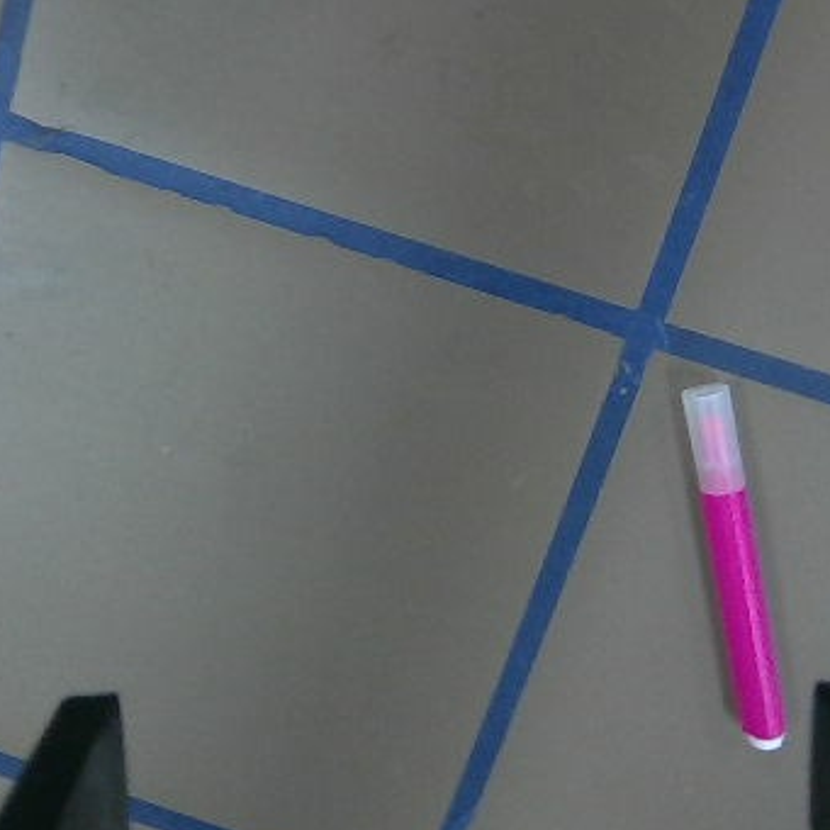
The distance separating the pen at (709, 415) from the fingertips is 25 centimeters.
